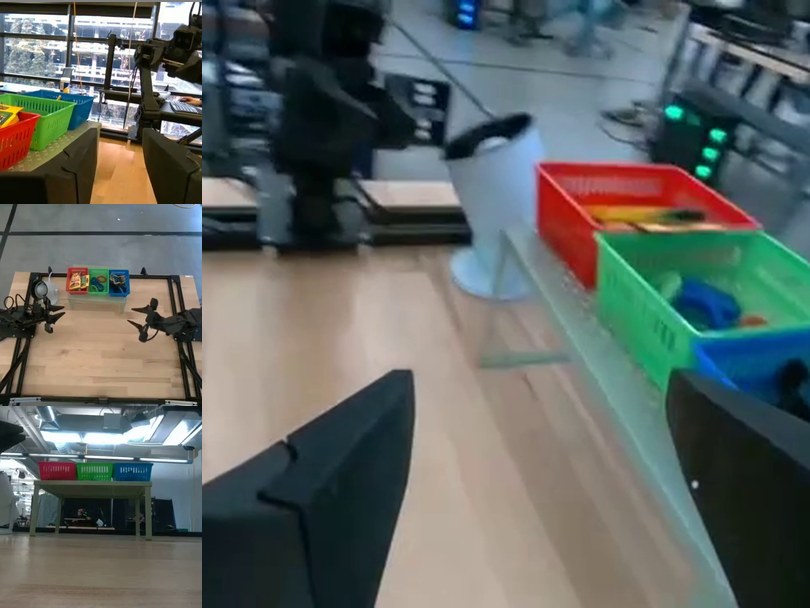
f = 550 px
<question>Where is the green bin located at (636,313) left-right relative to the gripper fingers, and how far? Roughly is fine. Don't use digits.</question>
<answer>right seven centimetres</answer>
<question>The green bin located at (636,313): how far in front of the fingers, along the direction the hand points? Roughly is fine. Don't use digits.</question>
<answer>twenty-two centimetres</answer>
